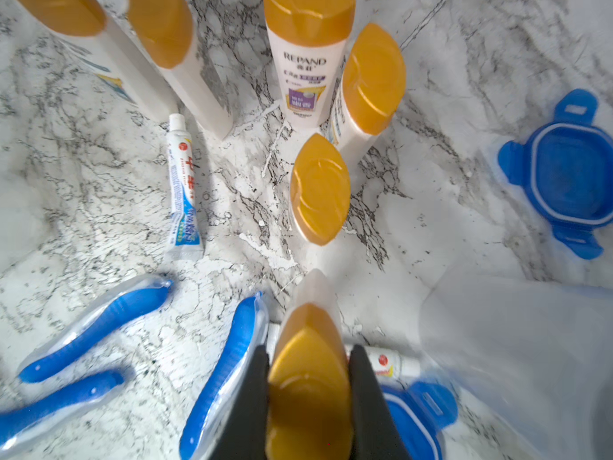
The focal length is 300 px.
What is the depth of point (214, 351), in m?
0.217
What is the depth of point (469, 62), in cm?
26.3
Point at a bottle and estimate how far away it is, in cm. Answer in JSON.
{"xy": [158, 10], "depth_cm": 12.7}
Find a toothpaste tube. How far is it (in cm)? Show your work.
Position in the image: (185, 242)
Edges: (184, 119), (184, 259)
Size in the image = 259 - 119 = 140 px
Physical size ≈ 10.0 cm
Depth = focal length · physical size / size in the image = 300 · 10.0 / 140 = 21.4 cm
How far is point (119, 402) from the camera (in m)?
0.208
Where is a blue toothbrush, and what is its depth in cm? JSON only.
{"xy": [141, 294], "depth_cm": 20.4}
